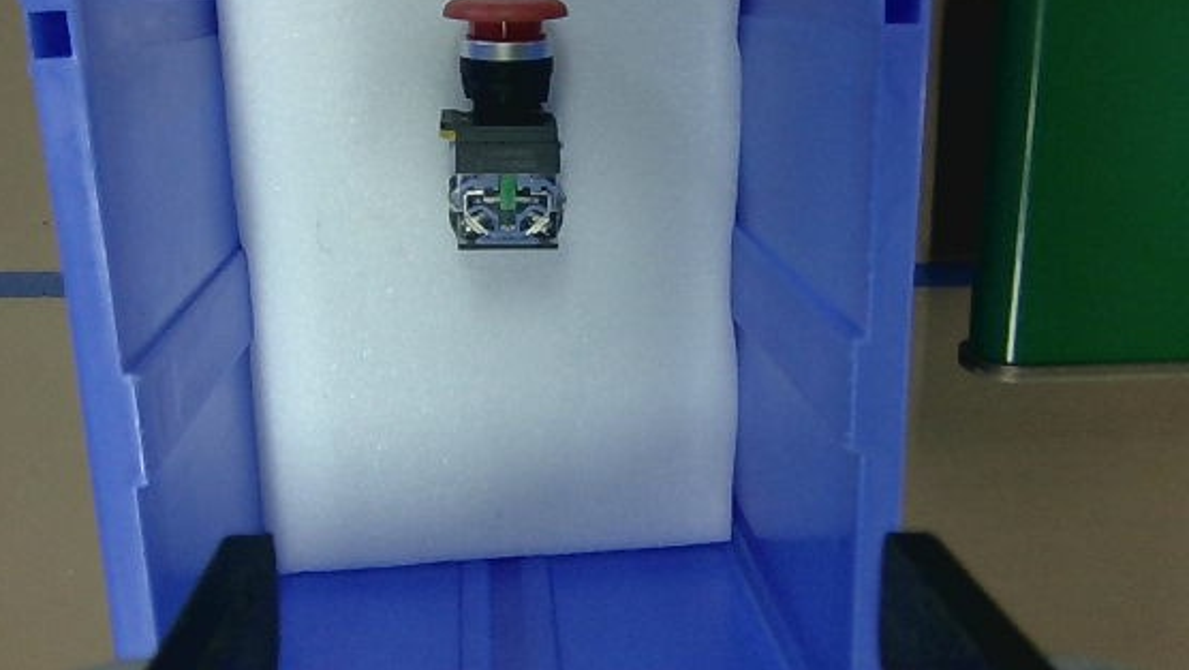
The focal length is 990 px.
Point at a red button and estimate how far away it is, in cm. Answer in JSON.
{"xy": [497, 20], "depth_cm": 29.4}
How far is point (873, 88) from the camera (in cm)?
22.8
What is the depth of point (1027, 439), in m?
0.401
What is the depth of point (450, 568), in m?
0.365
